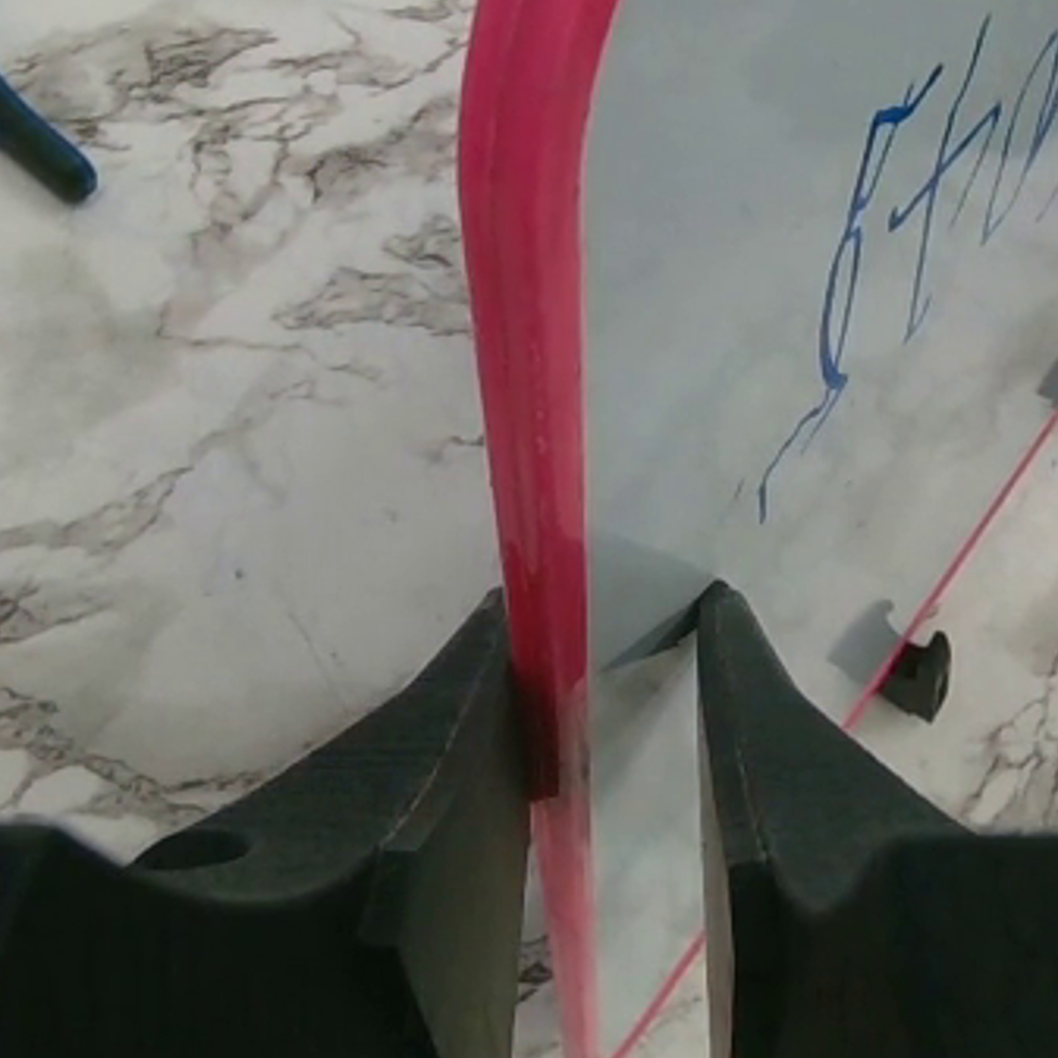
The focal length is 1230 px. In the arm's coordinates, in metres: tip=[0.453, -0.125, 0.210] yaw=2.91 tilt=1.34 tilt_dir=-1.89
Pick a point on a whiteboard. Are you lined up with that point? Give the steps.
Whiteboard: at (890, 10)
Spot straight below the gripper: (617, 619)
Error right in the picture: about 0.000 m
Error up in the picture: about 0.030 m
Picture right, in the arm's axes = (cos(yaw), sin(yaw)) = (cos(2.91), sin(2.91)) = (-0.973, 0.230)
Picture up, in the arm's axes = (-sin(yaw), cos(yaw)) = (-0.230, -0.973)
Move = error right * picture right + error up * picture up = 0.000 * (-0.973, 0.230) + 0.030 * (-0.230, -0.973) = (-0.007, -0.029) m
Target = tip + move = (0.453, -0.125) + (-0.007, -0.029) = (0.446, -0.154) m
Length of the move = sqrt((-0.007)^2 + (-0.029)^2) = 0.030 m
Lined up (within 0.02 m)? 0.030 >= 0.02, so no
